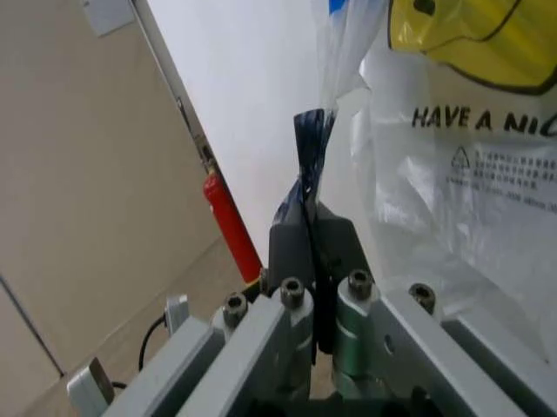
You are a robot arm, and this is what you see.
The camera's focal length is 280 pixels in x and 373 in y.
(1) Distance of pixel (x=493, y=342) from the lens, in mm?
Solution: ~67 mm
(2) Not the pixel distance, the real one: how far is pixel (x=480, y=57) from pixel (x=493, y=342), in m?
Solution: ~0.284 m
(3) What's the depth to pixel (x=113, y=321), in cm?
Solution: ~199.2 cm
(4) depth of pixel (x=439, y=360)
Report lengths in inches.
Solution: ~2.4 in
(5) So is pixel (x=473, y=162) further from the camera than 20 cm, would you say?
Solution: yes
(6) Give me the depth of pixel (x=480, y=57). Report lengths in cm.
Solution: ~27.0 cm
